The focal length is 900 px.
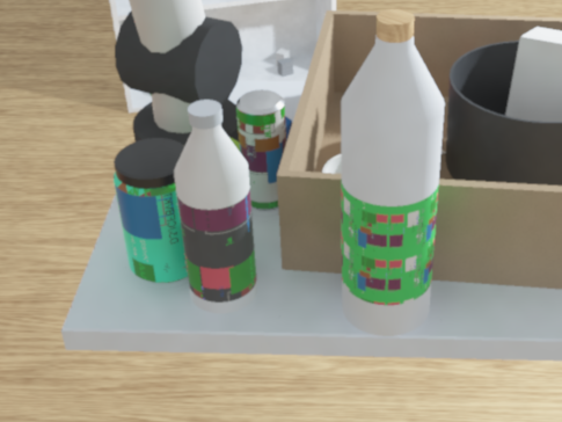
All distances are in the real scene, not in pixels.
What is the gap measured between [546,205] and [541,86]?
0.226 m

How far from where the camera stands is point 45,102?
254.1 cm

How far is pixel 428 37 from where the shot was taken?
1197 mm

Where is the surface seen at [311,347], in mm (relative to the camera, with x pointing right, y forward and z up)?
(30, 889, -134)

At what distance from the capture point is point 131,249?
93.5 centimetres

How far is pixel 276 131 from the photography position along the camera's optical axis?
989 mm

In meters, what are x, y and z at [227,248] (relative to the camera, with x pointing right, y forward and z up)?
(-0.051, 0.863, -0.036)

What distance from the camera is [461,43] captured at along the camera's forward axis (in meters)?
1.194

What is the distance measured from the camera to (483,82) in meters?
1.126

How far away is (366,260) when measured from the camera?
2.708ft

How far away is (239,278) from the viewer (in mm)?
891

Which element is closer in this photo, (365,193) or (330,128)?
(365,193)

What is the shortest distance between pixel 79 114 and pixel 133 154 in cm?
163.8

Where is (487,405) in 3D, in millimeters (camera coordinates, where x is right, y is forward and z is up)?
(363, 1576, -341)

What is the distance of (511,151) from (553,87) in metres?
0.108

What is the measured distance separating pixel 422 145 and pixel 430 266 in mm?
148

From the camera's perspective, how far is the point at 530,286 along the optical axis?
0.921 meters

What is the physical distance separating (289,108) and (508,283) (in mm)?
445

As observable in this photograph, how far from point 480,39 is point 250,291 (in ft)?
1.656
